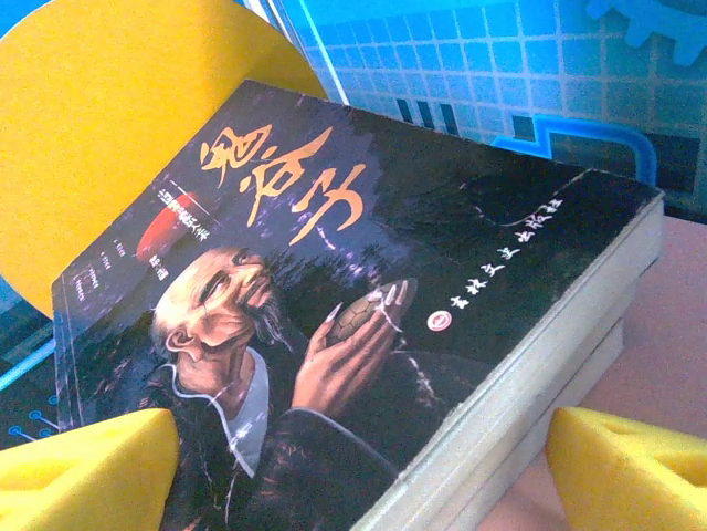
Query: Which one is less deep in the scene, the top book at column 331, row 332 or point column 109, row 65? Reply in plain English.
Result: Comparing the top book at column 331, row 332 with point column 109, row 65, the nearer to the camera is the top book at column 331, row 332.
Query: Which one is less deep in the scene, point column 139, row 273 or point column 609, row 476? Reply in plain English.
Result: Comparing point column 139, row 273 with point column 609, row 476, the nearer to the camera is point column 609, row 476.
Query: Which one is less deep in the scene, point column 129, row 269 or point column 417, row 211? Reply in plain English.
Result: Comparing point column 129, row 269 with point column 417, row 211, the nearer to the camera is point column 417, row 211.
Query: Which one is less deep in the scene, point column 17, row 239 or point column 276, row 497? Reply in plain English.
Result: Comparing point column 17, row 239 with point column 276, row 497, the nearer to the camera is point column 276, row 497.
